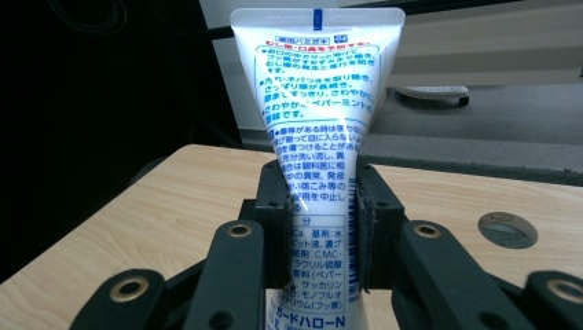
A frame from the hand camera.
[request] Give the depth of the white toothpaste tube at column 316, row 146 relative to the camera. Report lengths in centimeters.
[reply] The white toothpaste tube at column 316, row 146 sits about 9.0 centimeters away.
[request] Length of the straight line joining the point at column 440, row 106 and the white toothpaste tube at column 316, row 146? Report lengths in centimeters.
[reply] Close to 191.4 centimeters.
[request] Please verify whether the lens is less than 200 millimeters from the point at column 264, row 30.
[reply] Yes
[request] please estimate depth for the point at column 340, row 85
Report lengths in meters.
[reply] It's about 0.094 meters away.
